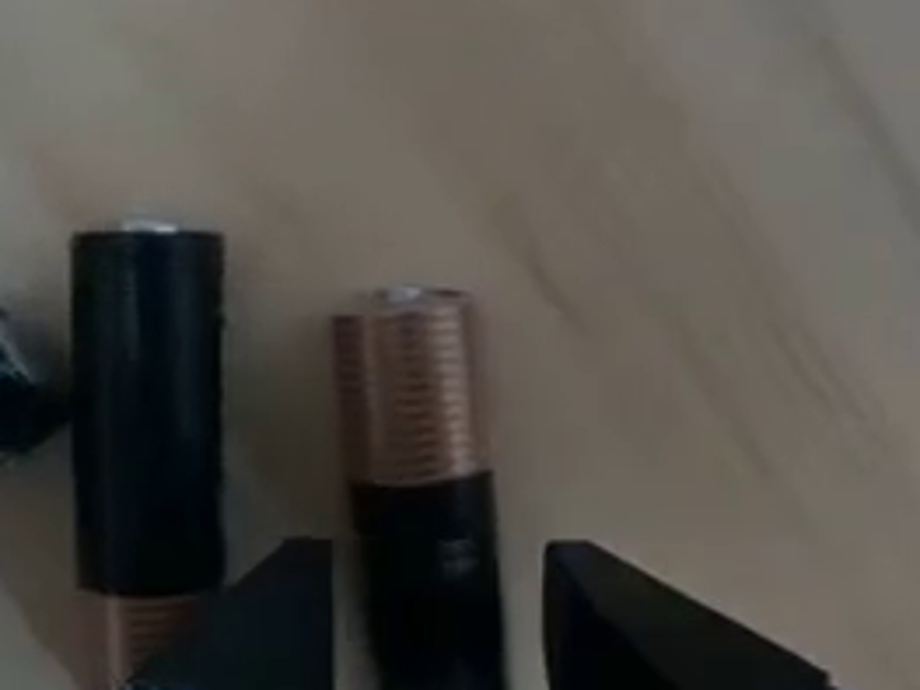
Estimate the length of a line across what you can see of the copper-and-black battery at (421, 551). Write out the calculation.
True span ≈ 1.4 cm
Edge pixels: (359, 558), (498, 544)
Span in pixels = √((498 − 359)² + (558 − 544)²) = 140 px
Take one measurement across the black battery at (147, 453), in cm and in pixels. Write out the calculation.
True span ≈ 1.3 cm
Edge pixels: (77, 454), (220, 452)
Span in pixels = √((220 − 77)² + (454 − 452)²) = 143 px
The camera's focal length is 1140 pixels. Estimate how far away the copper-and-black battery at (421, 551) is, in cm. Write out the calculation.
Depth = focal length × true span ÷ span in pixels = 1140 × 1.4 ÷ 140 = 11.4 cm
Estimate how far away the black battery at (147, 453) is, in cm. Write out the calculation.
Depth = focal length × true span ÷ span in pixels = 1140 × 1.3 ÷ 143 = 10.4 cm
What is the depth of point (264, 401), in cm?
11.5
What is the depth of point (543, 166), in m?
0.114
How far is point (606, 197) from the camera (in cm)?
11.5
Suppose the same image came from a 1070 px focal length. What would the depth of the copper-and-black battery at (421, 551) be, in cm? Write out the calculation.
Depth = focal length × true span ÷ span in pixels = 1070 × 1.4 ÷ 140 = 10.7 cm
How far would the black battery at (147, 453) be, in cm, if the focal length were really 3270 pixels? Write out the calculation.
Depth = focal length × true span ÷ span in pixels = 3270 × 1.3 ÷ 143 = 29.7 cm
